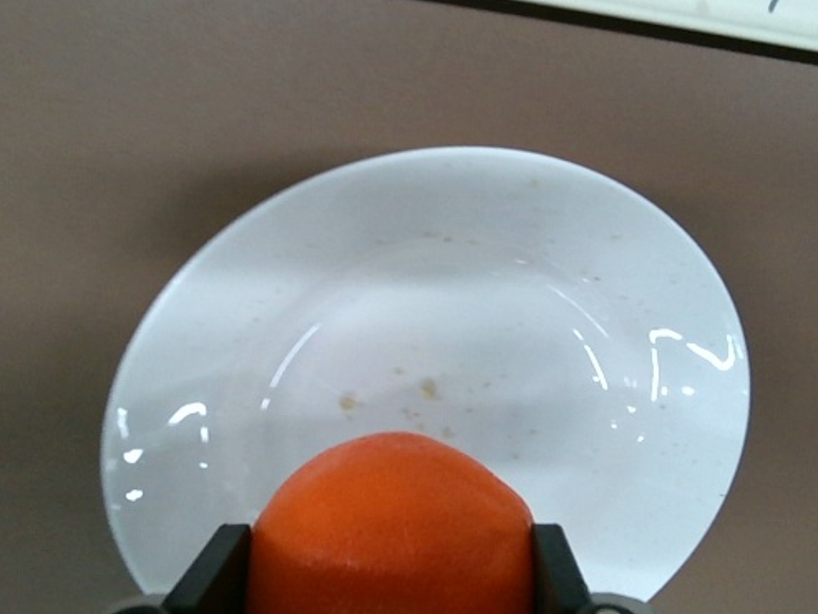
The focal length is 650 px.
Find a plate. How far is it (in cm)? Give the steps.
Location: (493, 301)
Opposite edges: (119, 368), (748, 375)
Span in the image = sqrt((748 - 119)^2 + (375 - 368)^2) = 629 px
Real span ≈ 21.7 cm
Distance = focal length * real span / span in the image = 650 * 21.7 / 629 = 22.4 cm
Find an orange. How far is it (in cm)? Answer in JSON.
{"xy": [389, 575], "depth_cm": 13.4}
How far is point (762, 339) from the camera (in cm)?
27.4
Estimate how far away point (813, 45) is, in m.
0.228
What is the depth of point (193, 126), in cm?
20.1
